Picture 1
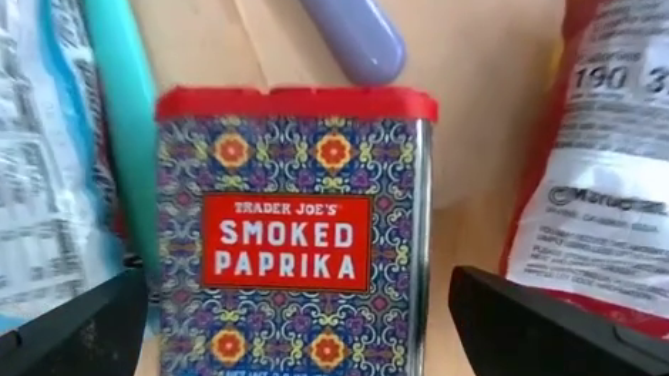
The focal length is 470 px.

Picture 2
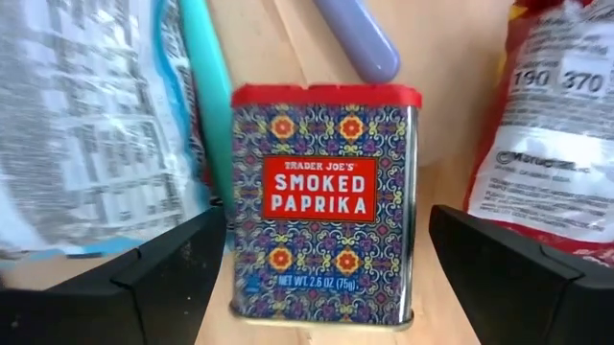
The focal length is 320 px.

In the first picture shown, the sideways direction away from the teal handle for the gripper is right.
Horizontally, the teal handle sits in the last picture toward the left.
